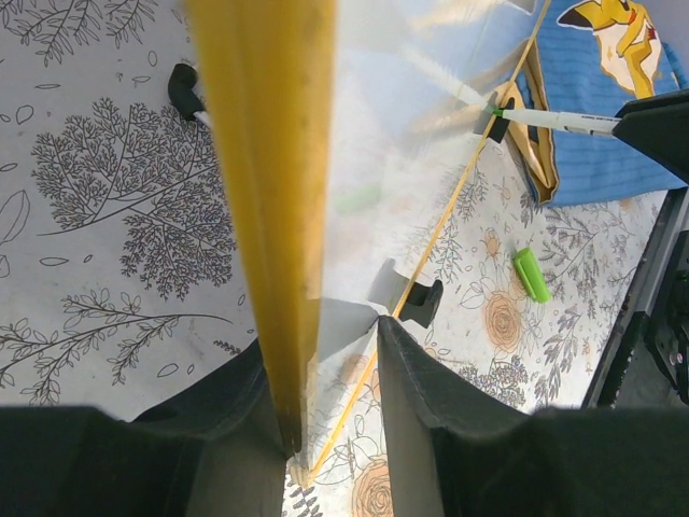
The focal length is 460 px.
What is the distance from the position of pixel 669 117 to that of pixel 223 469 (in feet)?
0.838

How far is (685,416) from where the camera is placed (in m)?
0.033

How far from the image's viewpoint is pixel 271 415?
0.081 m

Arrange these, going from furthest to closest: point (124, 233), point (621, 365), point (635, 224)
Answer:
point (635, 224) > point (621, 365) > point (124, 233)

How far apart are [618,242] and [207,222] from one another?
0.405 m

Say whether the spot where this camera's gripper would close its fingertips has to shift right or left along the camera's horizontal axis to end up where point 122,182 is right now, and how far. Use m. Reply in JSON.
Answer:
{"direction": "left", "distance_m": 0.089}

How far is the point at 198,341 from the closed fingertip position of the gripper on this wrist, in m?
0.076

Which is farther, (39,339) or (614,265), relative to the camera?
(614,265)

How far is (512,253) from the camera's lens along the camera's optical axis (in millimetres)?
339

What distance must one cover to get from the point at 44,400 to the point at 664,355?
496mm

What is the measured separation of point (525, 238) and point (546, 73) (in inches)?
5.41

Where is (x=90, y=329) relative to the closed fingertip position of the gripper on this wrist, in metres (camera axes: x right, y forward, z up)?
(-0.093, 0.023, -0.006)

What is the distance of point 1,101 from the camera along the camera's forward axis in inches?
6.65

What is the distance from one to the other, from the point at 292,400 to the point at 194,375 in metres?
0.109

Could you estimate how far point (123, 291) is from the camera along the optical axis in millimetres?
181

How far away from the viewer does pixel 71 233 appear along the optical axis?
0.571ft

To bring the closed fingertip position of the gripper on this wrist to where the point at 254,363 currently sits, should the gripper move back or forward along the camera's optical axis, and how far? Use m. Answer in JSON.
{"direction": "back", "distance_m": 0.051}

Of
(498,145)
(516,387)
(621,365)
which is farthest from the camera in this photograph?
(621,365)

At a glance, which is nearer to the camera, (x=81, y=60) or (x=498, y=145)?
(x=81, y=60)

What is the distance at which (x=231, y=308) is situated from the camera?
0.206 m

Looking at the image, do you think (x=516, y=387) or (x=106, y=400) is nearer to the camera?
(x=106, y=400)

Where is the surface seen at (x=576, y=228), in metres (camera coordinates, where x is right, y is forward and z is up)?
(0.202, 0.402, 0.026)

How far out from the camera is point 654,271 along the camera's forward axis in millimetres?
471

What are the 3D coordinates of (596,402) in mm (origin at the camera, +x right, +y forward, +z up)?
(204, 369, -116)

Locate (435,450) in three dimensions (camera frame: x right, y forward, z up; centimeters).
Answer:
(1.0, 4.9, -2.0)

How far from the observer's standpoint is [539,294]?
33.7cm

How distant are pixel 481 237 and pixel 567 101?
0.529 ft
